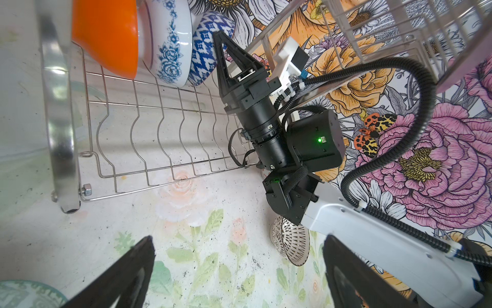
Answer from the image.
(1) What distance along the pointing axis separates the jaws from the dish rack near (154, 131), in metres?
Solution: 0.215 metres
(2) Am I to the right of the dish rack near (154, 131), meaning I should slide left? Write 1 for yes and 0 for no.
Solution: 1
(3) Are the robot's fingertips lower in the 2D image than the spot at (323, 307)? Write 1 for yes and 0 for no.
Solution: 0
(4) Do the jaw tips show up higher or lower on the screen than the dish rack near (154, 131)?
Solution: lower
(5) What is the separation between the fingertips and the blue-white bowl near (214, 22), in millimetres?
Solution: 266 millimetres
